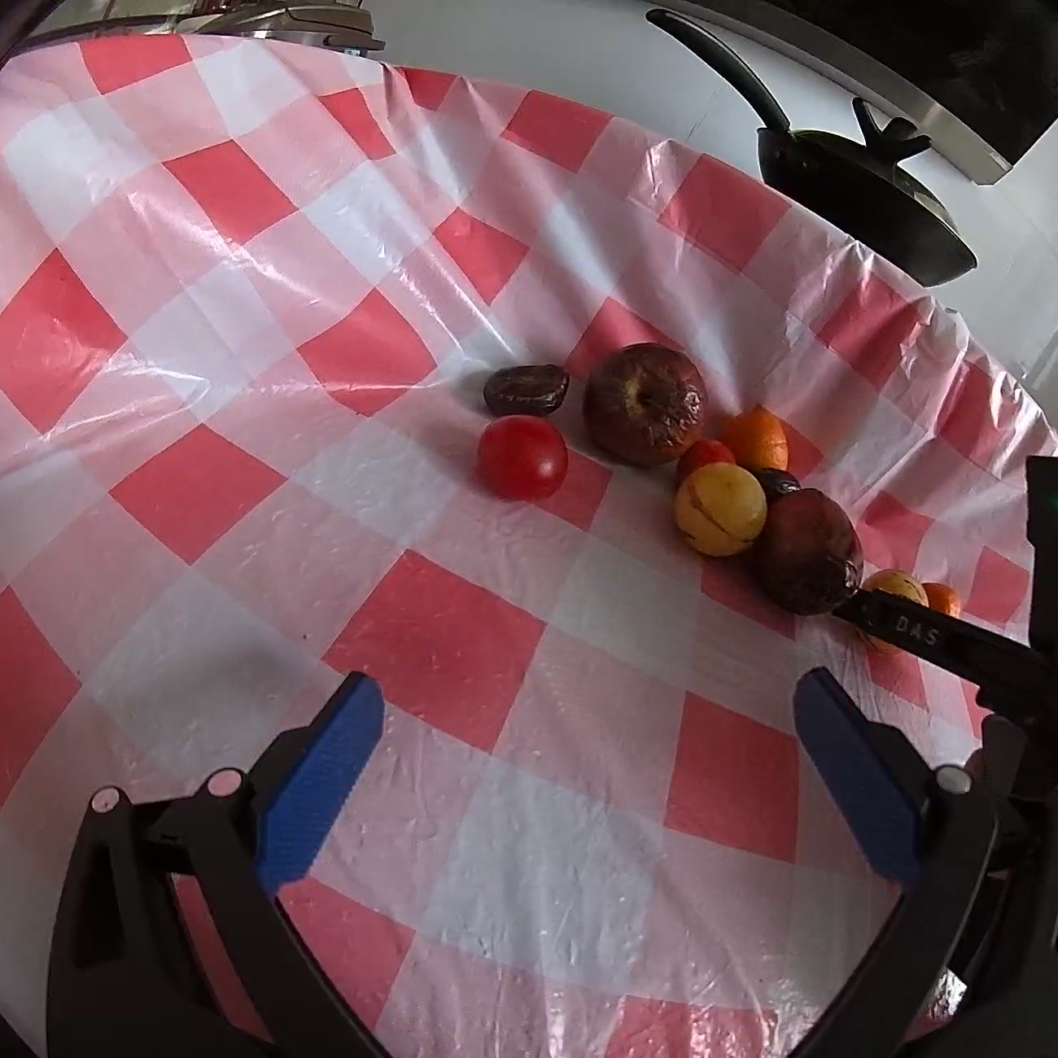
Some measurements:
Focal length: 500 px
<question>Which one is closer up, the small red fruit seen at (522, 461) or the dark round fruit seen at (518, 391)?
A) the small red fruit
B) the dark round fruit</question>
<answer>A) the small red fruit</answer>
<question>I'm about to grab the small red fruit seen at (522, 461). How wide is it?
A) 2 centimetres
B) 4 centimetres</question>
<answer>B) 4 centimetres</answer>
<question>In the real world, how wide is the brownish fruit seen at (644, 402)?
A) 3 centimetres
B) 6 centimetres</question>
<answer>B) 6 centimetres</answer>
